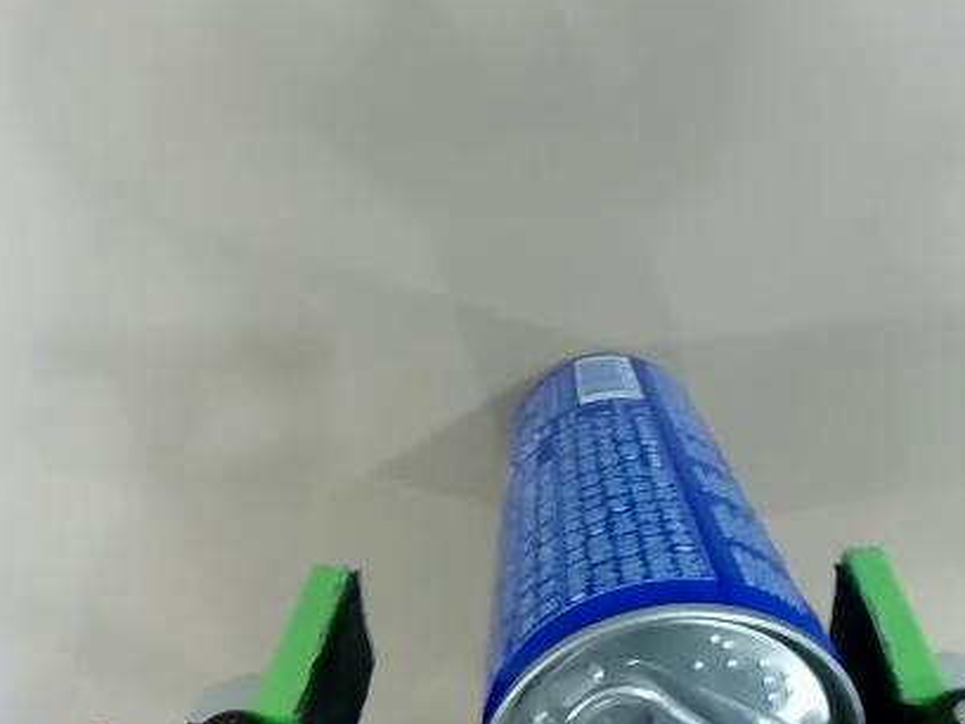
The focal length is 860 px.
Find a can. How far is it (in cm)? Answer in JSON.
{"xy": [677, 720], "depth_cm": 10.2}
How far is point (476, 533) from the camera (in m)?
0.233
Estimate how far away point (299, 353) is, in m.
0.218
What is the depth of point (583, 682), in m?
0.101
